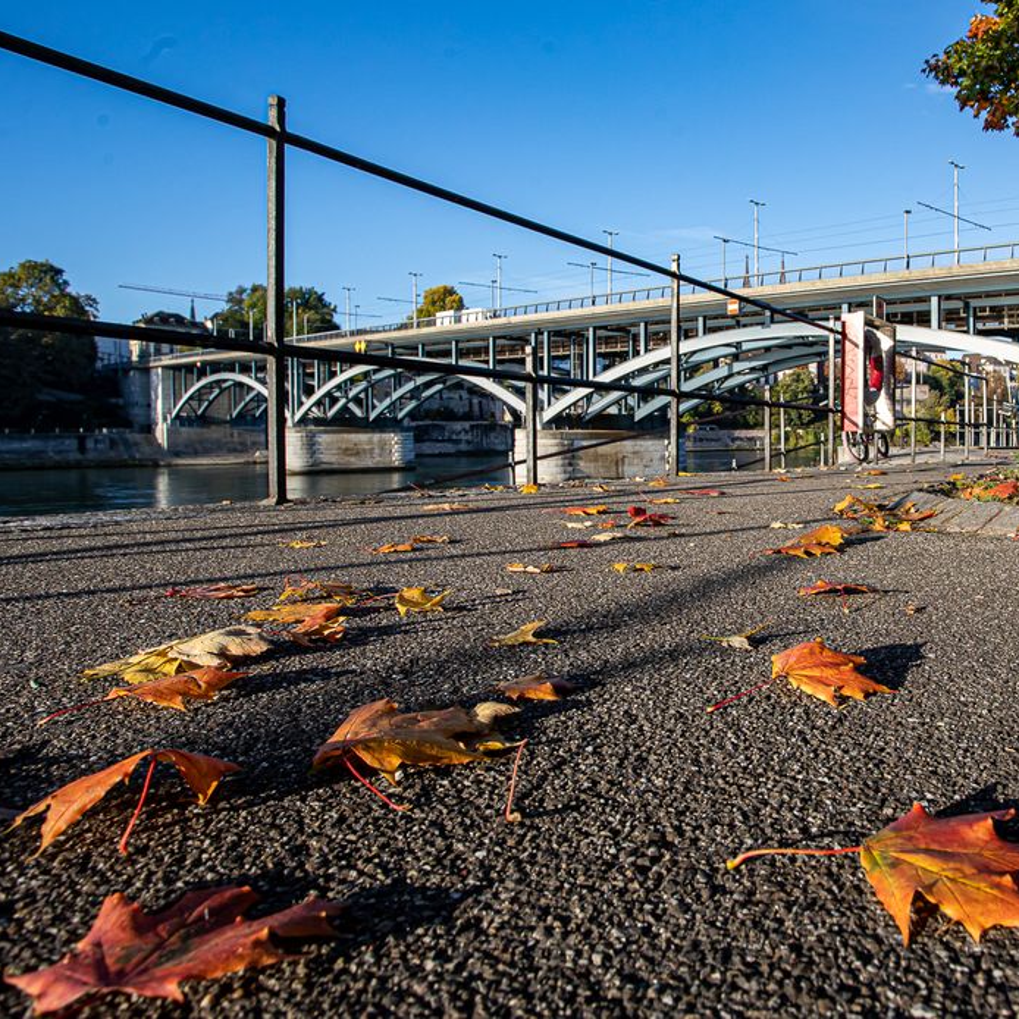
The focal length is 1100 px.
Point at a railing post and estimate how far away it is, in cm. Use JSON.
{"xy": [275, 301], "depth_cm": 280.1}
